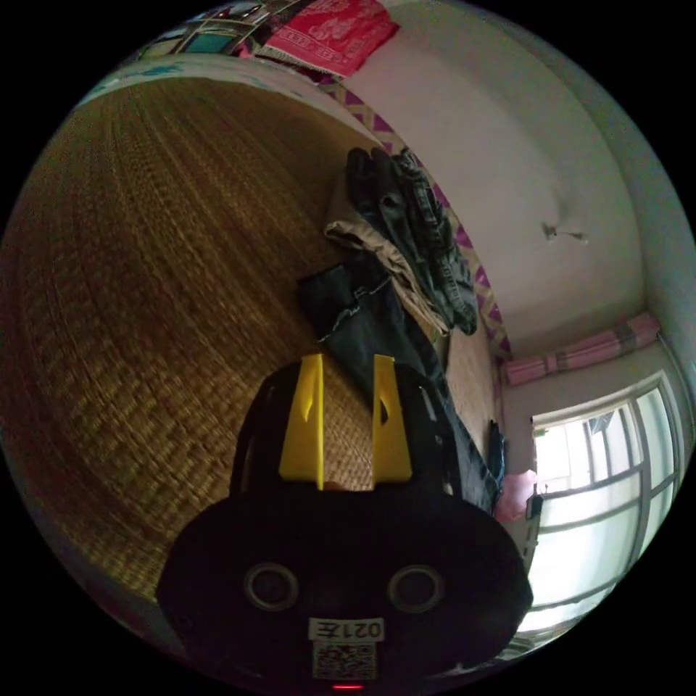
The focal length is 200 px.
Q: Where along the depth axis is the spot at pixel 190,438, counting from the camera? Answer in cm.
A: 10 cm
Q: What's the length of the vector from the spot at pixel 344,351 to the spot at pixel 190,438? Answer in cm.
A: 15 cm
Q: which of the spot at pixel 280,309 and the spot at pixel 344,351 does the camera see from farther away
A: The spot at pixel 344,351
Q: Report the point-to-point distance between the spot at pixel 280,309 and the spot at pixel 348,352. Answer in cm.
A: 8 cm
